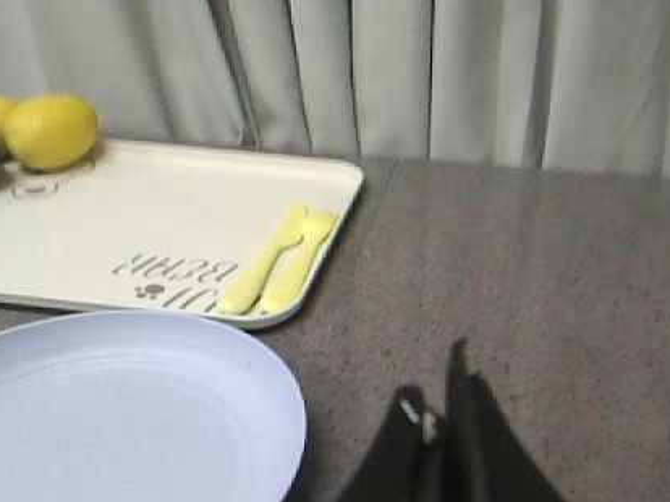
Input: Is the plate near (106, 455) sitting left or right of the fingertips? Tell me briefly.
Output: Left!
Input: What is the remaining forward travel for the fingers to reach the plate near (106, 455)? Tell me briefly.
Output: Approx. 251 millimeters.
